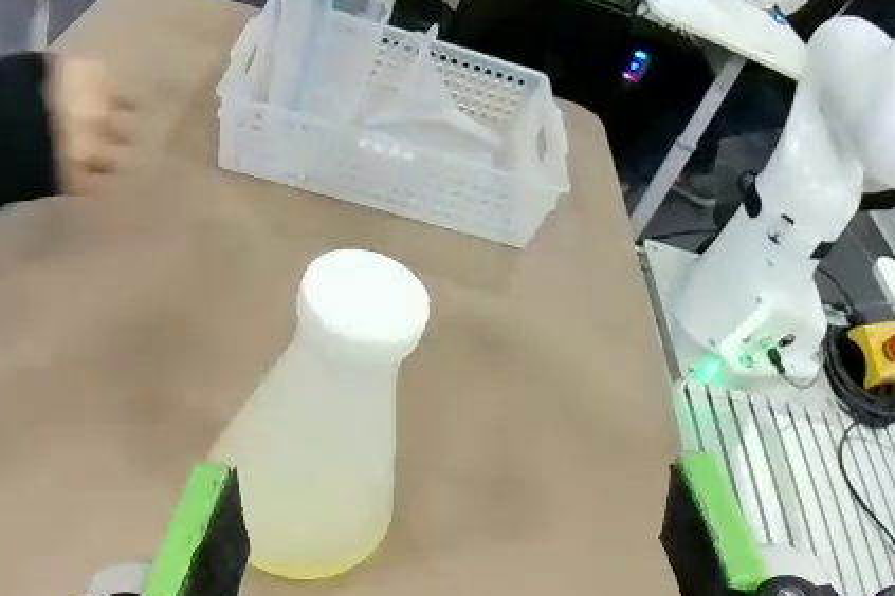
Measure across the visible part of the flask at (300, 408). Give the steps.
Physical span ≈ 6.9 cm
Edge pixels: (247, 399), (397, 427)
Span in the image = √((397 - 247)² + (427 - 399)²) = 153 px
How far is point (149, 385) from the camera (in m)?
0.422
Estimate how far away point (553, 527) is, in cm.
44.5
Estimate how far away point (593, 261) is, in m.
0.670
